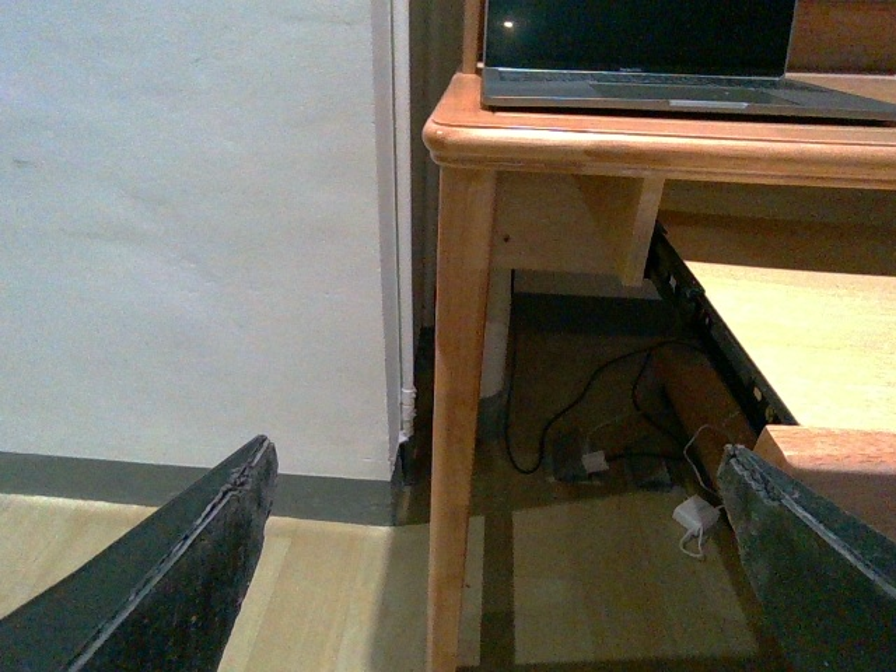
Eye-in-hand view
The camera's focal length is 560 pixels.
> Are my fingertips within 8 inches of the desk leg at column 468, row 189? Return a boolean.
False
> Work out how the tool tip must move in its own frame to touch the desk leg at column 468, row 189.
0.2 inches right / 1.0 inches down / 11.4 inches forward
